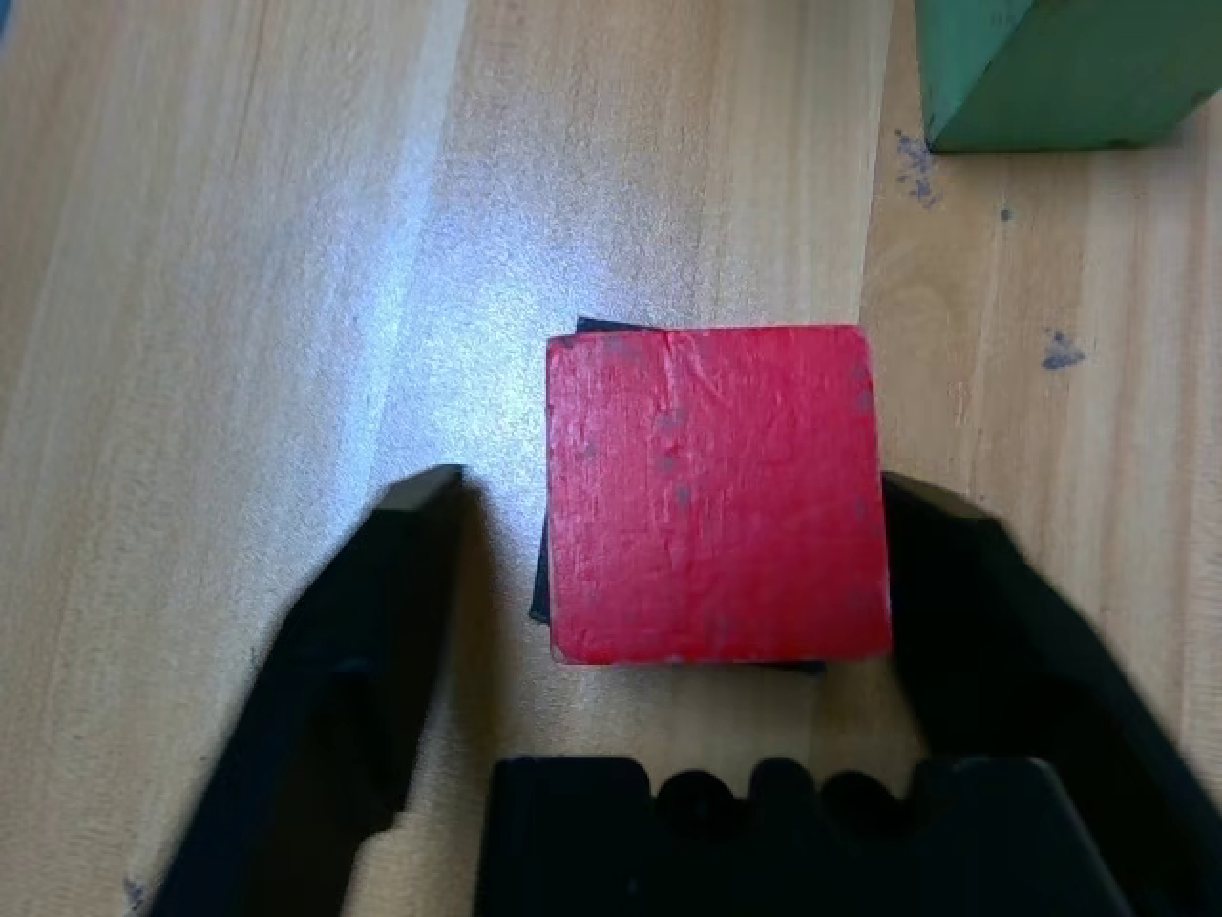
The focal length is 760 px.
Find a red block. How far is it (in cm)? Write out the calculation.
Position in the image: (718, 535)
Opposite edges: (549, 500), (879, 491)
Apparent size = √((879 - 549)² + (500 - 491)²) = 330 px
Real size ≈ 3.7 cm
Distance from the camera = focal length · real size / apparent size = 760 · 3.7 / 330 = 8.5 cm
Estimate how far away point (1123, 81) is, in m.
0.112
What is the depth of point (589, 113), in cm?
13.7
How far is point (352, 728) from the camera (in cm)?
8.3
